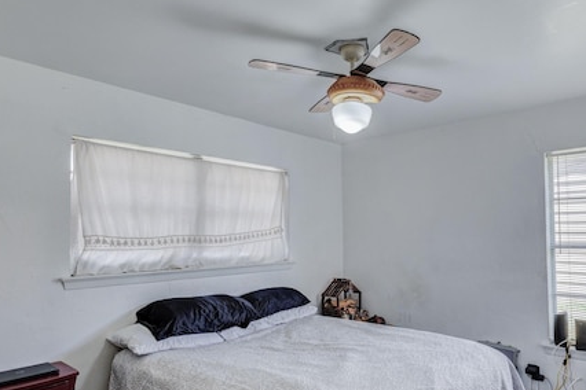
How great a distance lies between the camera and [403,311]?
158 inches

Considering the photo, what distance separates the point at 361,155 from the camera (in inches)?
180

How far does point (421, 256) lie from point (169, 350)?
8.20 ft

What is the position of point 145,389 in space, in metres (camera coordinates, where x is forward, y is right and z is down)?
(2.36, -0.85, 1.13)

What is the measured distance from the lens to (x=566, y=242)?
10.00 ft

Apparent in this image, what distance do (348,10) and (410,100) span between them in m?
1.40

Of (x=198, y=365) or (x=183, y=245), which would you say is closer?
(x=198, y=365)

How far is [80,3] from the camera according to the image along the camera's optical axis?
2.06 metres

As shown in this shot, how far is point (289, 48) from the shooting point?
7.84 ft

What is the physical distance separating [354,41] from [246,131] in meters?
1.85

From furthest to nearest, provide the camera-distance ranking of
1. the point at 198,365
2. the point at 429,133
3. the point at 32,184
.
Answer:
1. the point at 429,133
2. the point at 32,184
3. the point at 198,365

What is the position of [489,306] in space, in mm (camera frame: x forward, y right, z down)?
(3371, 1772, 1012)

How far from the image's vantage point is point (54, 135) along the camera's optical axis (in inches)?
112

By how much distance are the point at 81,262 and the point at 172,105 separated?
4.55 feet

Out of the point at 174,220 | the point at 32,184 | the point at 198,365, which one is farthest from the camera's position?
the point at 174,220

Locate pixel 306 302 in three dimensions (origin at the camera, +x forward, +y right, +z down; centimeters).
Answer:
(379, 14, 104)

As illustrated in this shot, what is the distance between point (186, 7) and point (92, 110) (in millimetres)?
1331

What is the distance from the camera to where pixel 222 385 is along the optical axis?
2017 millimetres

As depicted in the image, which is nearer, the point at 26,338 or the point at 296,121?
the point at 26,338

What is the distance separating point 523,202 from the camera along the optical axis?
324 centimetres

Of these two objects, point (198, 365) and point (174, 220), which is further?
point (174, 220)

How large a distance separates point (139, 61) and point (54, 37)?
17.2 inches

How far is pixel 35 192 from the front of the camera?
272 centimetres
